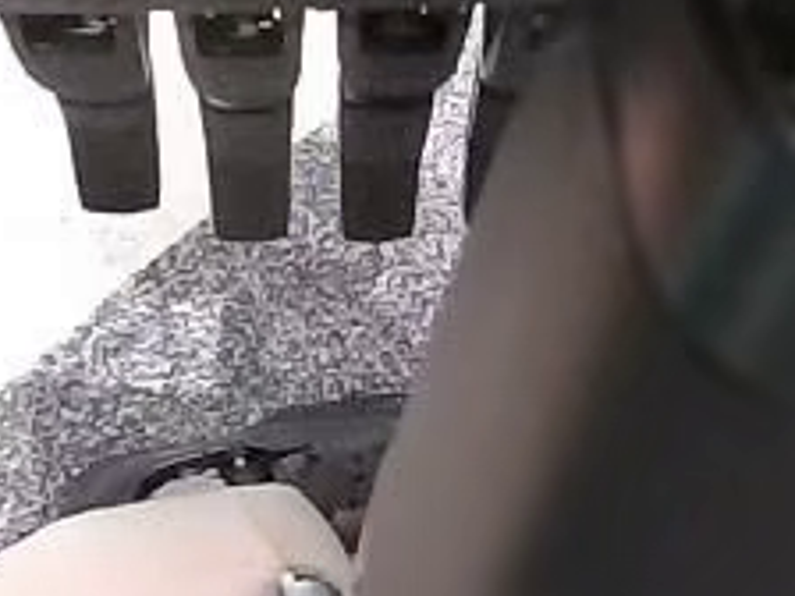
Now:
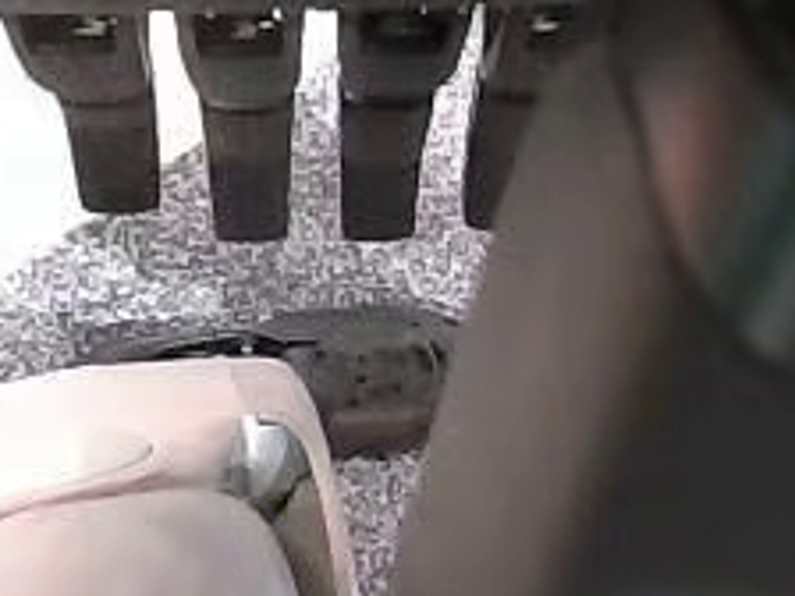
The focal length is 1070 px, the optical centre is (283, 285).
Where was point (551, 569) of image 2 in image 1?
on the gripper
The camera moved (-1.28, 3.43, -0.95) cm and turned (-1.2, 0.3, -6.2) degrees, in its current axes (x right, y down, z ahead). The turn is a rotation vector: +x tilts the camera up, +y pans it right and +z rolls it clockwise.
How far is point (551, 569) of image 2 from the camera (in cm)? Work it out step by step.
Match in image 1: it moves with the camera, so can't triangulate
Depth ≈ 8.0 cm
